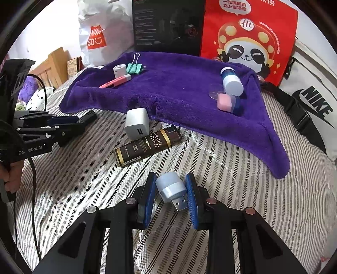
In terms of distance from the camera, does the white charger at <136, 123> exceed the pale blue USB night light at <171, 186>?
Yes
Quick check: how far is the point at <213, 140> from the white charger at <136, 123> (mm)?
About 93 mm
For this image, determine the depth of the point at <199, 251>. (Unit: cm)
About 8.2 cm
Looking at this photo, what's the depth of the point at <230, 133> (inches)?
About 5.5 in
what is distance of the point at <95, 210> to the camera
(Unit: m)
About 0.060 m
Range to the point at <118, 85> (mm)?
About 231 mm
